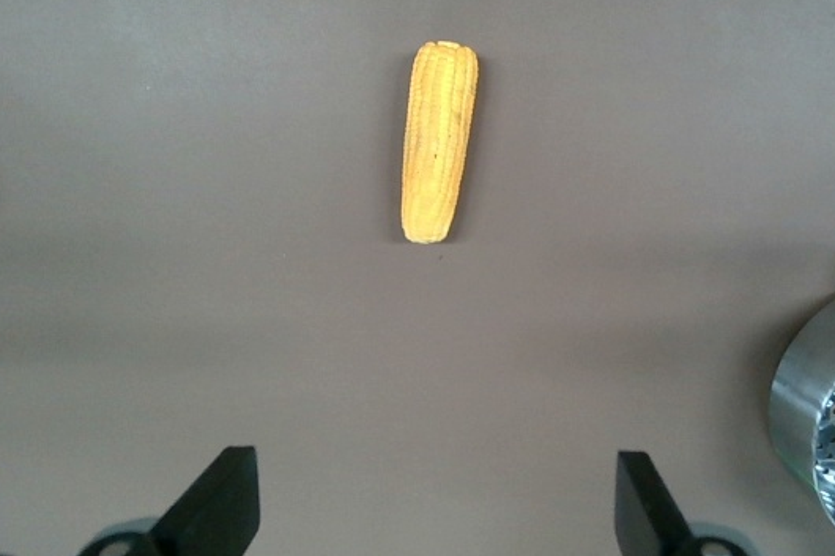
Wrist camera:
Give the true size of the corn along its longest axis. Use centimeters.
15.6 cm
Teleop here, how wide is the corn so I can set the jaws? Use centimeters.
5.0 cm
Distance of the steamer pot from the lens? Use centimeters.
49.3 cm
